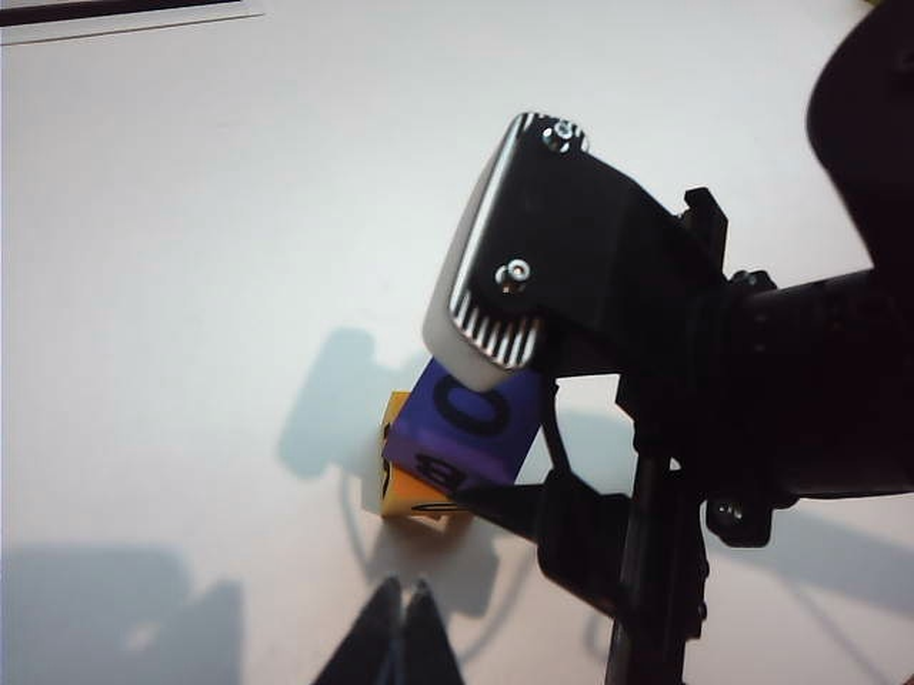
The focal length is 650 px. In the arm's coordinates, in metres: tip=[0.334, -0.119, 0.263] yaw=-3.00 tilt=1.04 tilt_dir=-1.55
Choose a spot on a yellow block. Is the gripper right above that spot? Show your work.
Yellow block: at (407, 495)
Where the gripper would land: (336, 679)
Offset right in the image ≈ 0.020 m
Offset up in the image ≈ 0.071 m
Image right, in the arm's axes = (cos(yaw), sin(yaw)) = (cos(-3.00), sin(-3.00)) = (-0.990, -0.141)
Image up, in the arm's axes = (-sin(yaw), cos(yaw)) = (0.141, -0.990)
Move = offset right × image right + offset up × image up = 0.020 × (-0.990, -0.141) + 0.071 × (0.141, -0.990) = (-0.010, -0.073) m
Goal = tip + move = (0.334, -0.119) + (-0.010, -0.073) = (0.324, -0.192) m
Distance to move = √((-0.010)² + (-0.073)²) = 0.074 m
Lined up (within 0.02 m)? 0.074 ≥ 0.02, so no
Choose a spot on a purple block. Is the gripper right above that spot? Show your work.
Purple block: at (454, 435)
Where the gripper would land: (336, 679)
Offset right in the image ≈ 0.031 m
Offset up in the image ≈ 0.079 m
Image right, in the arm's axes = (cos(yaw), sin(yaw)) = (cos(-3.00), sin(-3.00)) = (-0.990, -0.141)
Image up, in the arm's axes = (-sin(yaw), cos(yaw)) = (0.141, -0.990)
Move = offset right × image right + offset up × image up = 0.031 × (-0.990, -0.141) + 0.079 × (0.141, -0.990) = (-0.020, -0.083) m
Goal = tip + move = (0.334, -0.119) + (-0.020, -0.083) = (0.314, -0.202) m
Distance to move = √((-0.020)² + (-0.083)²) = 0.085 m
Lined up (within 0.02 m)? 0.085 ≥ 0.02, so no
